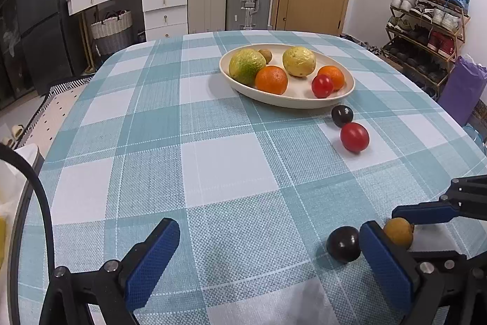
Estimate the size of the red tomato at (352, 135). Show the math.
Real size ≈ 3.1 cm
Endpoints: (345, 124), (363, 150)
Size in pixels = √((363 - 345)² + (150 - 124)²) = 32 px
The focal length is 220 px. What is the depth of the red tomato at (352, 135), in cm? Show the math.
Depth = focal length · real size / size in pixels = 220 · 3.1 / 32 = 21.3 cm
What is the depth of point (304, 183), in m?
0.18
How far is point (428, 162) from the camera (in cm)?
22.0
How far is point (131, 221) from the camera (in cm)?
13.7
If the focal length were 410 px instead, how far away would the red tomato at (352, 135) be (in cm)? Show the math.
Depth = focal length · real size / size in pixels = 410 · 3.1 / 32 = 39.7 cm
